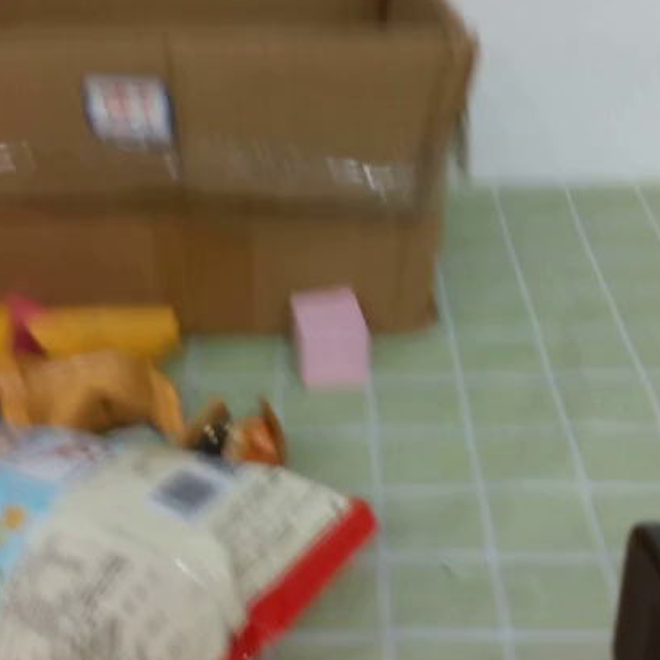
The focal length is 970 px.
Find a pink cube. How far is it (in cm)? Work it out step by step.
Location: (330, 337)
Edges: (328, 290), (333, 387)
Span in pixels = sqrt((333 - 328)**2 + (387 - 290)**2) = 97 px
Physical span ~ 5.4 cm
Distance = focal length * physical span / span in pixels = 970 * 5.4 / 97 = 54.0 cm
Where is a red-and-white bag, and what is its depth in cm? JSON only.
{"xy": [56, 571], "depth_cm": 35.4}
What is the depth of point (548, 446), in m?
0.49
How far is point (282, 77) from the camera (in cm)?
43.9
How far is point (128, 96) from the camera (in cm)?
44.7
